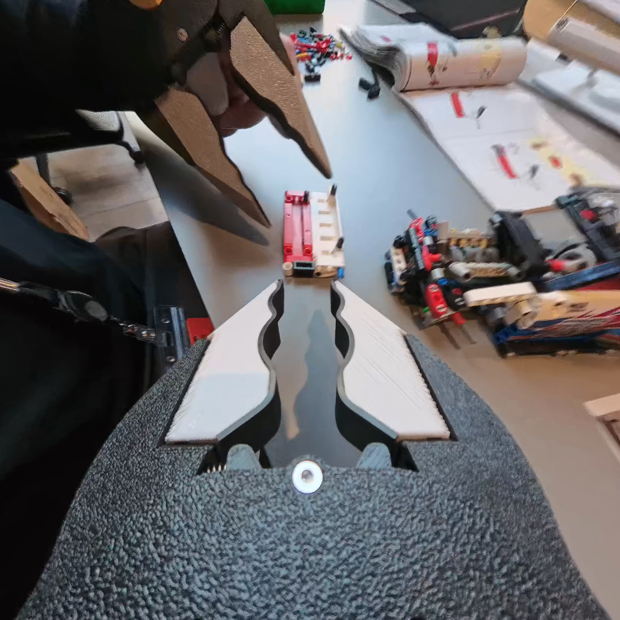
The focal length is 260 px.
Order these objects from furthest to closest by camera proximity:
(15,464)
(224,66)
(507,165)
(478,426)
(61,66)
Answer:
(507,165), (61,66), (224,66), (15,464), (478,426)

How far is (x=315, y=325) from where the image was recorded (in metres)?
0.191

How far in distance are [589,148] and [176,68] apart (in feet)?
1.618

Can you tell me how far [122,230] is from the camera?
34.9 centimetres

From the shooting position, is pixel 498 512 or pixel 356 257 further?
pixel 356 257

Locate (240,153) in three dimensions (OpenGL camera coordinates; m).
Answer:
(-0.077, 0.172, -0.286)

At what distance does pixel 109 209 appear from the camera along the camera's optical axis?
1147mm

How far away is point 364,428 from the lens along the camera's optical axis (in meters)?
0.069

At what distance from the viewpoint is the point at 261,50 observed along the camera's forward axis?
16.2 centimetres

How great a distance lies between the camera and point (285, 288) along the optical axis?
0.205 meters

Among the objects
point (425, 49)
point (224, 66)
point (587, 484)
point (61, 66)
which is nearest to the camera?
point (587, 484)

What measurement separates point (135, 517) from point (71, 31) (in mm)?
317

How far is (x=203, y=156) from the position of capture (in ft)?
0.573

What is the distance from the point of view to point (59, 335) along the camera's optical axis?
162 millimetres

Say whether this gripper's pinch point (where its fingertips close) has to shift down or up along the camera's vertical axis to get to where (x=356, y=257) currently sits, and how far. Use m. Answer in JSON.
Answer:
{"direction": "up", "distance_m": 0.032}

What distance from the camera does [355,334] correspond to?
0.315 ft

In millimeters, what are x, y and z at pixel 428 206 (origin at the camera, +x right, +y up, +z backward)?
(121, 106, -266)

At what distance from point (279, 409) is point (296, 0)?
750 mm

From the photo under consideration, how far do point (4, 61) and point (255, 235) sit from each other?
0.239 meters

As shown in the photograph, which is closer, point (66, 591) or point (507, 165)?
point (66, 591)

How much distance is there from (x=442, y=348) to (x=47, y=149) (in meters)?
0.436

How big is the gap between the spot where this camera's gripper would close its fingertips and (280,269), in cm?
6.8

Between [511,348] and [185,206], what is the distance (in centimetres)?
29.2

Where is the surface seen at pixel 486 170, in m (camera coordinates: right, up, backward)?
(0.204, 0.162, -0.301)

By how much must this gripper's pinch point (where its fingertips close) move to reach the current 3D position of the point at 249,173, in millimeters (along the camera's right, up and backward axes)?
(-63, 128, -118)

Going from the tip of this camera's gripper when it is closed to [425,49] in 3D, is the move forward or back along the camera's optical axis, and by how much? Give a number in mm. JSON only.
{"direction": "forward", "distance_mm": 196}

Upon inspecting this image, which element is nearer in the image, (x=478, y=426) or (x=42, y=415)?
(x=478, y=426)
